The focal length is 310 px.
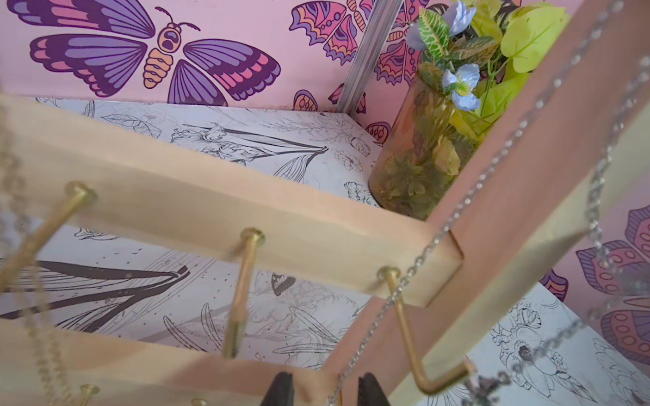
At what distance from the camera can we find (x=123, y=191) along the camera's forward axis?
0.07m

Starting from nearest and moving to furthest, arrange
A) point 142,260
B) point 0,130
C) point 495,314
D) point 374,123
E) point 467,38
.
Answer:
point 0,130 < point 495,314 < point 142,260 < point 467,38 < point 374,123

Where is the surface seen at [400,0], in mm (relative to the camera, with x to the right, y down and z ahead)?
(146, -366, 614)

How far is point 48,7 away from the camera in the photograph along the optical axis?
0.35 m

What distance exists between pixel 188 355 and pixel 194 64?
1.522ft

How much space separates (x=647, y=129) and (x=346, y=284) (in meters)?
0.07

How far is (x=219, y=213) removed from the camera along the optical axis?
0.07 m

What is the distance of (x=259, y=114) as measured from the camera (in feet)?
1.76

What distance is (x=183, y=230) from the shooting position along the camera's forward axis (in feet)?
0.25

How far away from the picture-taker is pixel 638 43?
61 millimetres

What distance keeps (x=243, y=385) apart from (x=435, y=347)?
78mm

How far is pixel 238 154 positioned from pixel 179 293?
0.22m

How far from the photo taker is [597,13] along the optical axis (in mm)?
69

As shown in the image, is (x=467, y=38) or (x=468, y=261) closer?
(x=468, y=261)

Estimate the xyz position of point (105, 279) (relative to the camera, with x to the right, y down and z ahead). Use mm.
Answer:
(-165, 54, 235)

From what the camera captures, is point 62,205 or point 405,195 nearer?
point 62,205

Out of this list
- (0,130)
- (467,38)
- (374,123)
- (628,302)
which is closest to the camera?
(0,130)

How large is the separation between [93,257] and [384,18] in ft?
2.04

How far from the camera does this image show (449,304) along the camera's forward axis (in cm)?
8.8

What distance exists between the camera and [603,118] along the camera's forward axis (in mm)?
64

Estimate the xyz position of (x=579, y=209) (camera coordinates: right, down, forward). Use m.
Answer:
(0.057, 0.001, 0.069)

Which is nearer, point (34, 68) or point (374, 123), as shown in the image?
point (34, 68)

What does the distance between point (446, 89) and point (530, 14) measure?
119mm
